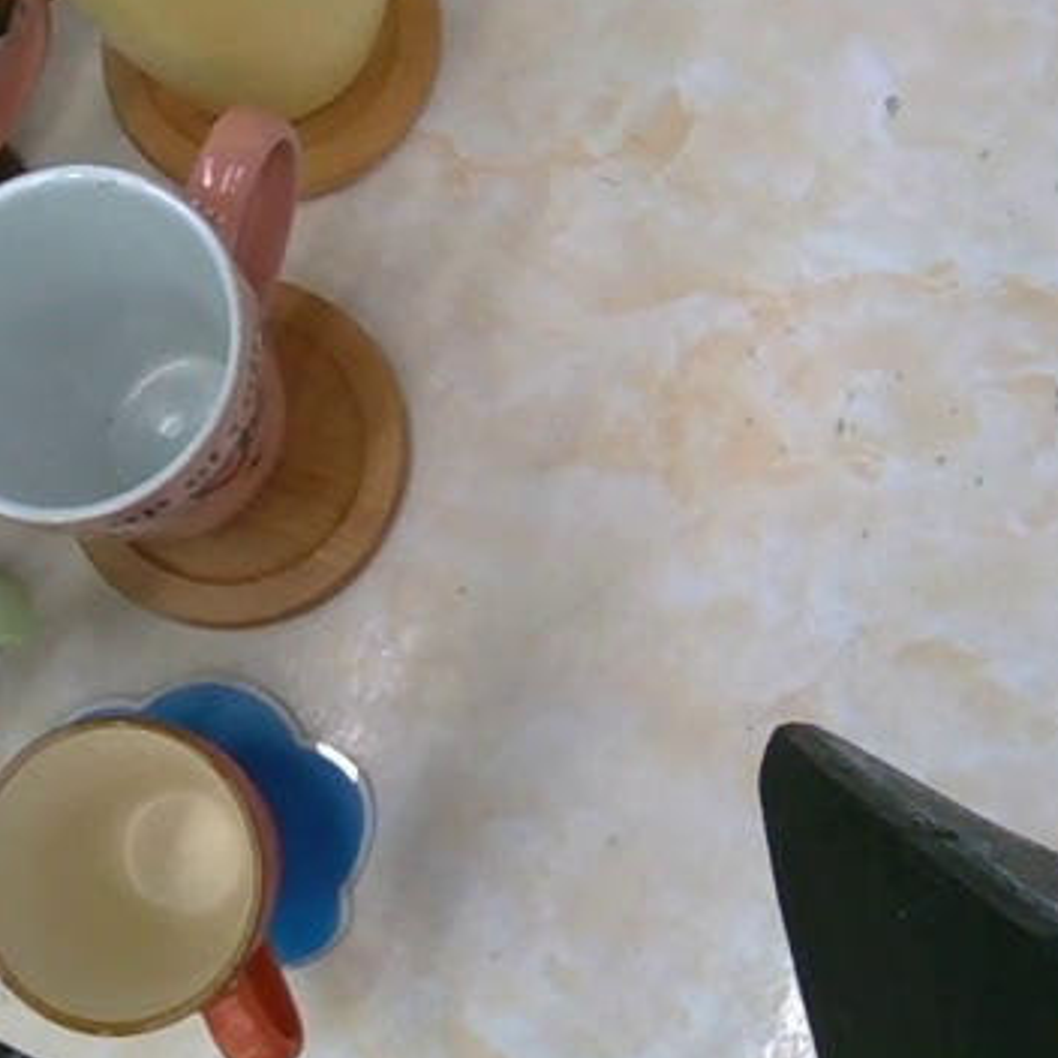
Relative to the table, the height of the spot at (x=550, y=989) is 0.0 cm.
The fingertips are 17.3 cm off the table.
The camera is 32.2 cm above the table.
